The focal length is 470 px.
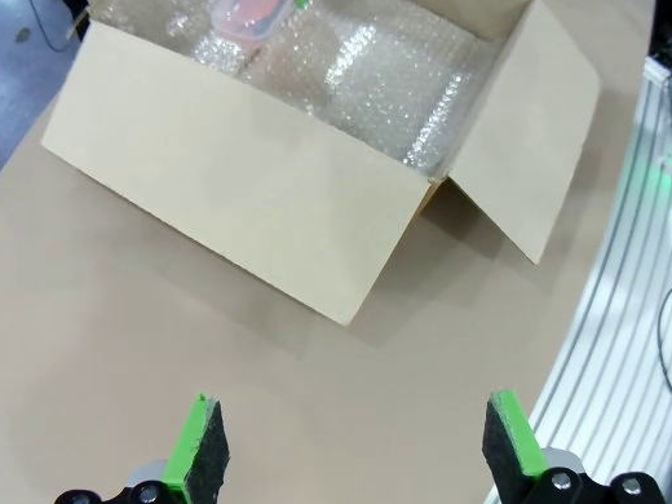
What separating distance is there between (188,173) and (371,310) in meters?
0.20

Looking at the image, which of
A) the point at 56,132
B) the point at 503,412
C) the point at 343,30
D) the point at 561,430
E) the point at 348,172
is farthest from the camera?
the point at 561,430

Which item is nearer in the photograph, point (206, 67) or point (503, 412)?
point (503, 412)

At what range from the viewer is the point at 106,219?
1.353 feet

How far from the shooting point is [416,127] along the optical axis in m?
0.45

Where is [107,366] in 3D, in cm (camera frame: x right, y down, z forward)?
(-20.6, 10.1, 37.9)

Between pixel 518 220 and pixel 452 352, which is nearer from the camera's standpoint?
pixel 518 220

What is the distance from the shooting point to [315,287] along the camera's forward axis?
354mm

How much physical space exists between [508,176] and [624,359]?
15.72 inches

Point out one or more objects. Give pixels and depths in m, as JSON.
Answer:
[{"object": "case", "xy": [251, 3], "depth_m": 0.393}]

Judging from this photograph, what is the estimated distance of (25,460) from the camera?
0.35 m

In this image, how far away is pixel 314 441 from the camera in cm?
37.9

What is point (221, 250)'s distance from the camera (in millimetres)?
361

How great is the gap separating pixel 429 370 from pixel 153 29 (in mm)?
435

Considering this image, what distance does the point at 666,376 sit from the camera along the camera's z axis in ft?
1.84

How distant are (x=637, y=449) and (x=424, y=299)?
43.9cm

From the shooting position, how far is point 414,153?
432 millimetres

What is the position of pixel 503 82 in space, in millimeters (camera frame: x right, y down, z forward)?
(138, -142, 356)
